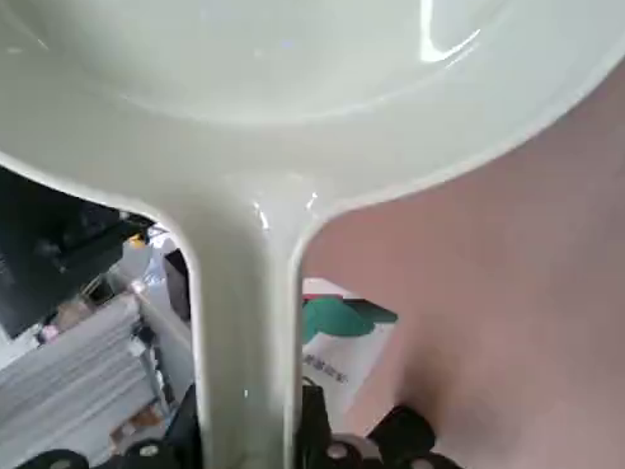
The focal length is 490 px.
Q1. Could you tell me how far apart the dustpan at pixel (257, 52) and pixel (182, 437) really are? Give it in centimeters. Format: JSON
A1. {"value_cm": 12.2}

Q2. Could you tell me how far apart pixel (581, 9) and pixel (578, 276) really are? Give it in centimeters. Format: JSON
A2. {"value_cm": 44.7}

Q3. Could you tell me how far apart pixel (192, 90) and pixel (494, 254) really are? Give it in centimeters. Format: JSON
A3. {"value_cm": 48.9}

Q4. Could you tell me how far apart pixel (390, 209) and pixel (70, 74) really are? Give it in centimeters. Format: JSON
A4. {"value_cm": 54.0}

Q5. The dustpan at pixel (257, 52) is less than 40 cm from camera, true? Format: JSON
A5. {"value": true}

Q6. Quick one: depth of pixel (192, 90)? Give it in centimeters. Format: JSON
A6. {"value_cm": 17.0}

